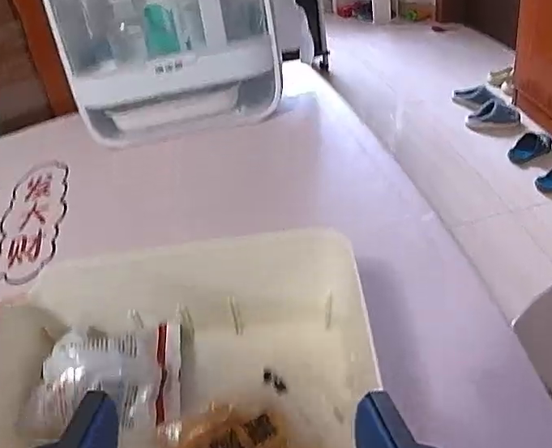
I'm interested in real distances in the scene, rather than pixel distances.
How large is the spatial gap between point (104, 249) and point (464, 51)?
264.7 centimetres

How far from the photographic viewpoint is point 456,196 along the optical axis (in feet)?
5.24

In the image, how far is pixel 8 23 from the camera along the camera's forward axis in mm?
629

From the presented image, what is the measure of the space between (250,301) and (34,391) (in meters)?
0.17

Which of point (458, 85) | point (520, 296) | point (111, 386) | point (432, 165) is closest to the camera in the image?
point (111, 386)

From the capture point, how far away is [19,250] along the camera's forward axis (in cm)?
47.6

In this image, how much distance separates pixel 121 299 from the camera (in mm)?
340

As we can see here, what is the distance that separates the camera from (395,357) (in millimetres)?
340

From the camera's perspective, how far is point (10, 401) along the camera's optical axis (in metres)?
0.28

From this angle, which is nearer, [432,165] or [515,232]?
[515,232]

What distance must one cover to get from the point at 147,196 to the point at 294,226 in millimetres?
171

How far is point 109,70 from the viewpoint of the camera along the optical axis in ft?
1.73

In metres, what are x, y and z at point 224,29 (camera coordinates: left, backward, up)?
(0.053, -0.523, 0.218)

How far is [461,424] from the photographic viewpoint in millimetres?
293

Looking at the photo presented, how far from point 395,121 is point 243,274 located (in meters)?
1.81

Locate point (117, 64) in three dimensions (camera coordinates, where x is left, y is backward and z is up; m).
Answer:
(0.178, -0.532, 0.187)

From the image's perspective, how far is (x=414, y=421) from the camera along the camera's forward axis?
30.0 cm

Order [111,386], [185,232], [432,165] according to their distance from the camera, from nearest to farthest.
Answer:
[111,386]
[185,232]
[432,165]

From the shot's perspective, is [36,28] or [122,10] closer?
[122,10]

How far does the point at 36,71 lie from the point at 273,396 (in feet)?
2.13

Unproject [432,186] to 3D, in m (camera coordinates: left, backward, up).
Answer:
(-0.537, -1.645, 0.134)

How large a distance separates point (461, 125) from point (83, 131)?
1.67 metres

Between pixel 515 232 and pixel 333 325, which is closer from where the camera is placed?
pixel 333 325
